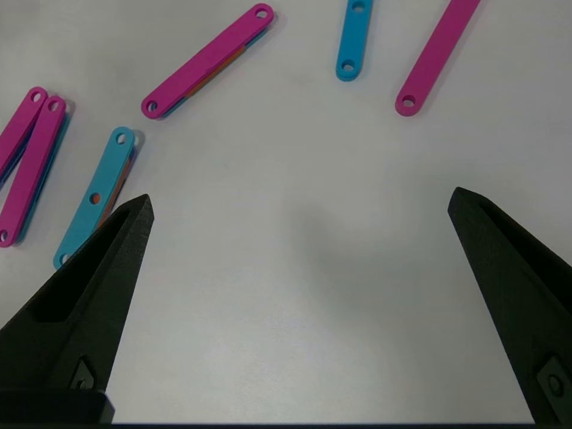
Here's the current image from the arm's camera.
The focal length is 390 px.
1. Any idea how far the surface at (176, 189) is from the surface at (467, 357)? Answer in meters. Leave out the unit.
0.227
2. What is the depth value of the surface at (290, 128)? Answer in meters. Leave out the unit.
0.289
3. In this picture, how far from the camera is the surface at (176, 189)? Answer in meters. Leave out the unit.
0.291
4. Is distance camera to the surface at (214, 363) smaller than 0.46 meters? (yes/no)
Yes.
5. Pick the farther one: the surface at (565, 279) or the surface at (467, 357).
surface at (467, 357)
